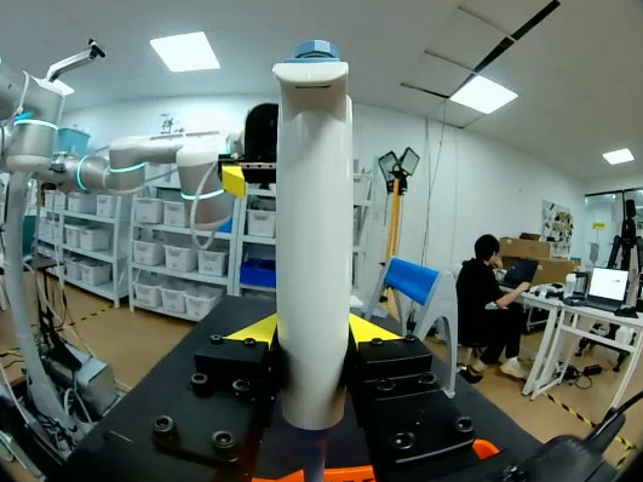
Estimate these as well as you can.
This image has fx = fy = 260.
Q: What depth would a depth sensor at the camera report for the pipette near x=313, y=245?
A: 0.2 ft
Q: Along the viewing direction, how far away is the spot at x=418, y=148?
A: 9.2 ft
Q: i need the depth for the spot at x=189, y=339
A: 1.9 ft
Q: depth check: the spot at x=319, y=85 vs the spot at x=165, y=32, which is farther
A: The spot at x=165, y=32
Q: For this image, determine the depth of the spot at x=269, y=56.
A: 6.3 ft
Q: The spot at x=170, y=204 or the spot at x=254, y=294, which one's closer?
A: The spot at x=170, y=204
